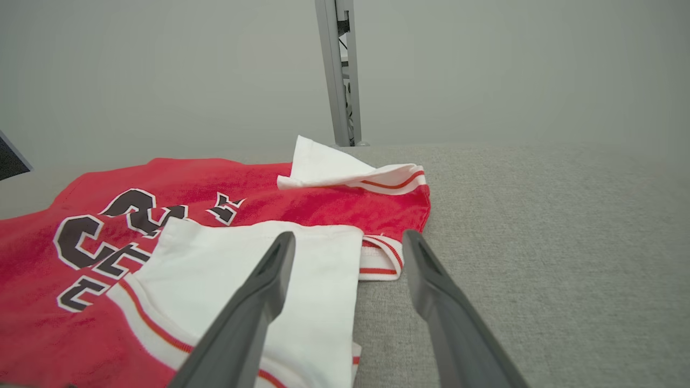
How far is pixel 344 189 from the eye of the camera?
229mm

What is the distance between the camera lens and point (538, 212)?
0.22 metres

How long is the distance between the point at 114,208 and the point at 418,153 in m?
0.32

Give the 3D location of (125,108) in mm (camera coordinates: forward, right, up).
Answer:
(650, -545, 262)

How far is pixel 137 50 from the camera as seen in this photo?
0.57 m

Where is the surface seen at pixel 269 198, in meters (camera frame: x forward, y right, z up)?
(0.225, -0.062, 0.012)

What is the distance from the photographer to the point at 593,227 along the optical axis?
20.0 centimetres

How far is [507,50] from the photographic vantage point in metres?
0.51

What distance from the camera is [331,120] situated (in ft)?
2.08

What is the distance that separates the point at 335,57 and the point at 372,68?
0.08 meters

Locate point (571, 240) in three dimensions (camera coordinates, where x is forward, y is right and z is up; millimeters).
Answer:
(192, 169, -20)

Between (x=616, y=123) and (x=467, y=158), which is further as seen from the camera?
(x=616, y=123)

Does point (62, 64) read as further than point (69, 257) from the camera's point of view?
Yes

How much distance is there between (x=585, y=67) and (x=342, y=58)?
1.605 ft

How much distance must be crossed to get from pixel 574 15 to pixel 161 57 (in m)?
0.83

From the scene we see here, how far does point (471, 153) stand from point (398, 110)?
0.33 meters

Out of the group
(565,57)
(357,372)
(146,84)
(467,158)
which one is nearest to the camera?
(357,372)

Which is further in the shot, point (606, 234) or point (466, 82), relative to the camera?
point (466, 82)

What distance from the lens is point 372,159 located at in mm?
319

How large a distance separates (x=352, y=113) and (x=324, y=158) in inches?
16.00

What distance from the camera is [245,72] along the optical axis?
581 millimetres

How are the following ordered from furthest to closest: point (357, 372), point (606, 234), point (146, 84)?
1. point (146, 84)
2. point (606, 234)
3. point (357, 372)

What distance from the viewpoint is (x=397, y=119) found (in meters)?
0.62
